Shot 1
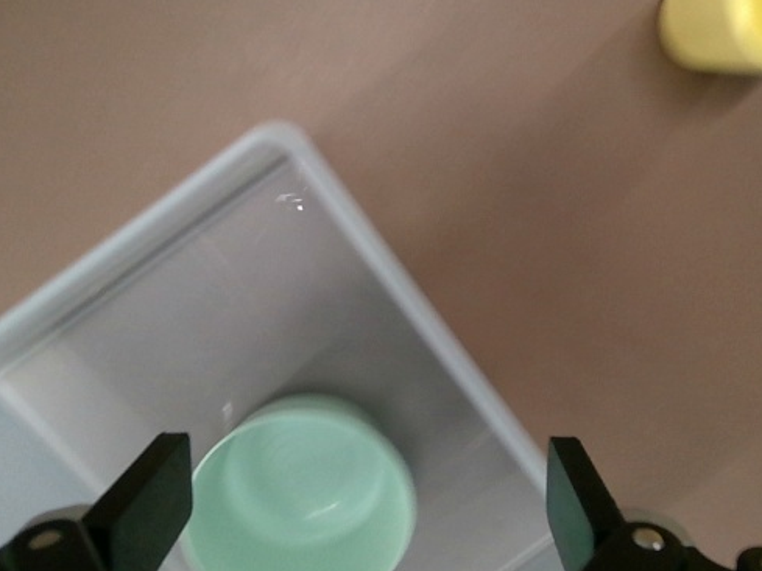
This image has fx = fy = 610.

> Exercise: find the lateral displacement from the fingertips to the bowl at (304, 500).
left: 5.4 cm
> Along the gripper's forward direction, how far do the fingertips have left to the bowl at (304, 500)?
18.8 cm
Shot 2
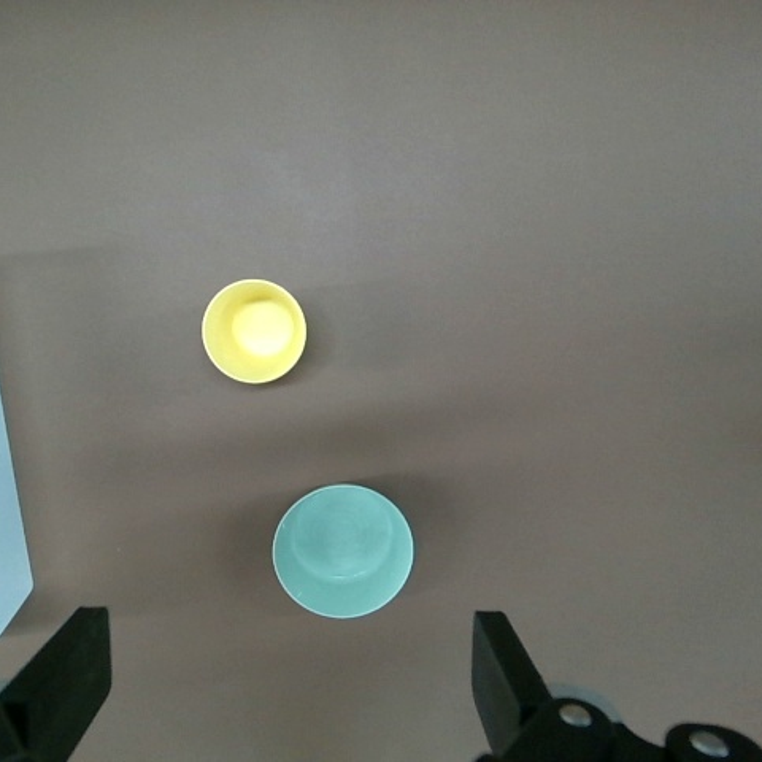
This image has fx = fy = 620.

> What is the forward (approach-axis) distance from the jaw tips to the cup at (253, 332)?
37.4 cm
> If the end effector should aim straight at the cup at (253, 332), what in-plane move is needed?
left: 5.9 cm, up: 7.7 cm
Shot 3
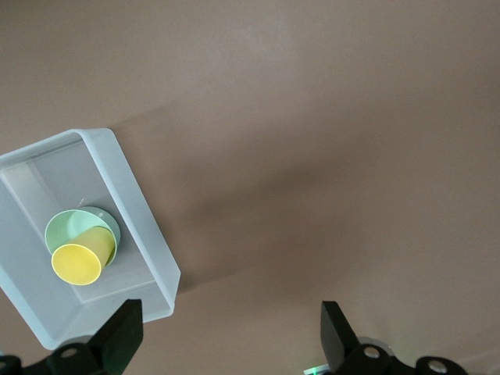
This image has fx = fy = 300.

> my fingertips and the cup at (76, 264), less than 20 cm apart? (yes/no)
no
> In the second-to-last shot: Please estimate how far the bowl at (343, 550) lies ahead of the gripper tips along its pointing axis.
39.3 cm
